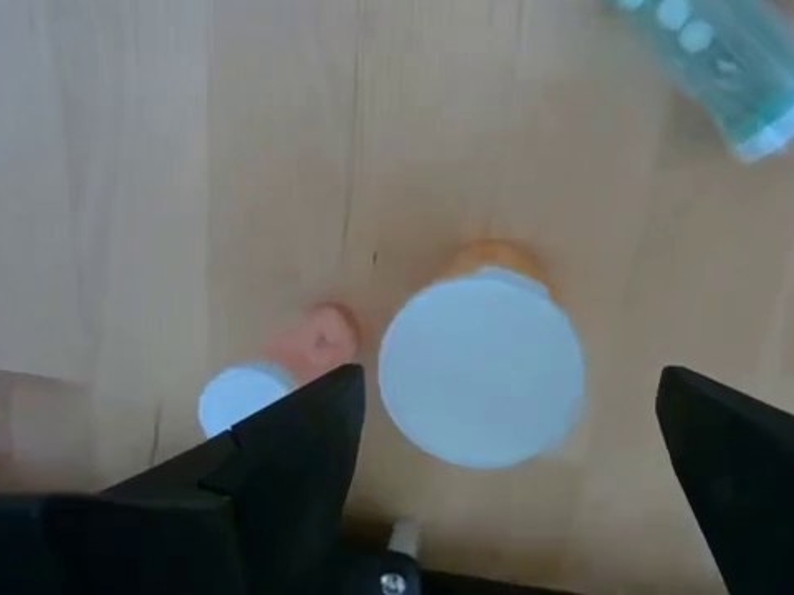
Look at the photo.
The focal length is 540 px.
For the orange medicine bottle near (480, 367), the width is 4.6 cm.
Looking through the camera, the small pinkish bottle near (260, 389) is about 12.7 cm away.
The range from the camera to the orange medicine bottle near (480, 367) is 11.7 cm.
